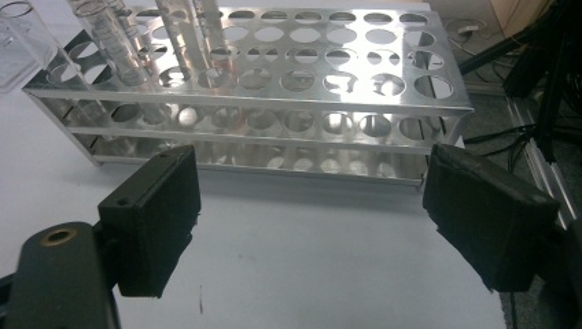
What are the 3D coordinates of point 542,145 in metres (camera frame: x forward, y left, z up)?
(1.093, -0.931, 0.068)

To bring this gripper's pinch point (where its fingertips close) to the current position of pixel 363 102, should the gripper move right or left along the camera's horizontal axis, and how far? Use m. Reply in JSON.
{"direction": "right", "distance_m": 0.027}

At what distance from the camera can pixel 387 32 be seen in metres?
0.19

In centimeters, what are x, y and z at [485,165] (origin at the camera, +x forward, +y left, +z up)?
(8.2, -5.4, 0.0)

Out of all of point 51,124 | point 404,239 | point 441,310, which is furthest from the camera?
point 51,124

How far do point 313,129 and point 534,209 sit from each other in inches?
5.13

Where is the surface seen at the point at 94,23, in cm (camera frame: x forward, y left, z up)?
(16.4, 10.9, 7.8)

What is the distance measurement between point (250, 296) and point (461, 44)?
1.77 metres

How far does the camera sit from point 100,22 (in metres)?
0.16

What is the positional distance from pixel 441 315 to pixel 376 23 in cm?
17.9

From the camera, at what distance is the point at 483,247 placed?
0.08 m

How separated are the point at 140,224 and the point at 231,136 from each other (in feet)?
0.40

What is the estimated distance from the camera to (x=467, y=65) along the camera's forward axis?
123.5 cm

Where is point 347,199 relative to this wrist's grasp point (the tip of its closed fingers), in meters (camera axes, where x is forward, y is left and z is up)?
(0.089, -0.030, -0.017)

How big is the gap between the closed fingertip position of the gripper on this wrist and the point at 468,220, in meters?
0.05

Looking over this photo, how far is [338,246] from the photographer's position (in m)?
0.18

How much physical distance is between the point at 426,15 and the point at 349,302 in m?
0.19

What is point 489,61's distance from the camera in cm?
121.6

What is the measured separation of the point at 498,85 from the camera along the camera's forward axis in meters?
1.39

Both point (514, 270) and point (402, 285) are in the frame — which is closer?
point (514, 270)

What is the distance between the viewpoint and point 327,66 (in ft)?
0.55

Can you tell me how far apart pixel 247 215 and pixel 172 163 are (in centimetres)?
11.7

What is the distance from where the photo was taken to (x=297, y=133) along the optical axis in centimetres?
18.4

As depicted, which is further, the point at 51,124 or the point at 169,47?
the point at 51,124

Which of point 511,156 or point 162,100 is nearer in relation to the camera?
point 162,100

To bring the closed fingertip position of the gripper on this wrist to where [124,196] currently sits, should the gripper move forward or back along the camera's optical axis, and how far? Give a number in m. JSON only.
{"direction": "back", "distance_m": 0.043}

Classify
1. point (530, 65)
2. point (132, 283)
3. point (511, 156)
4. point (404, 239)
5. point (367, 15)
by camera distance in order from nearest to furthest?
point (132, 283) < point (404, 239) < point (367, 15) < point (511, 156) < point (530, 65)
